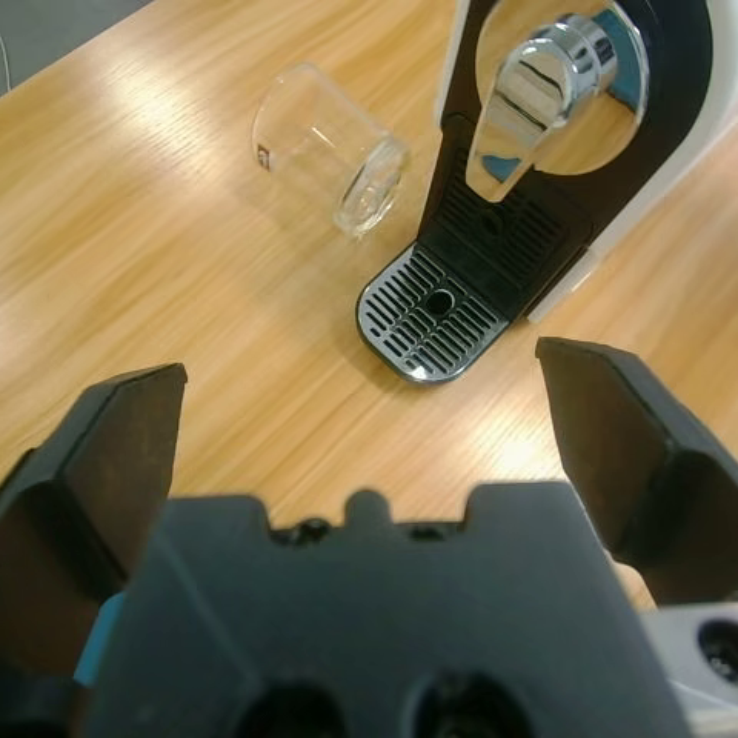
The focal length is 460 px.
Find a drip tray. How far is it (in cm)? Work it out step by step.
Pixel: (425, 322)
Endpoints: (377, 277), (471, 364)
Apparent size = √((471 - 377)² + (364 - 277)²) = 128 px
Actual size ≈ 8.1 cm
Depth = focal length · actual size / apparent size = 460 · 8.1 / 128 = 29.1 cm
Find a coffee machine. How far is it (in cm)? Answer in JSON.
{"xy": [578, 106], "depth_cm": 14.7}
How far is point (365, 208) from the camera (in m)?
0.337
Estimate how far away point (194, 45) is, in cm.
36.8
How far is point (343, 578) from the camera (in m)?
0.048
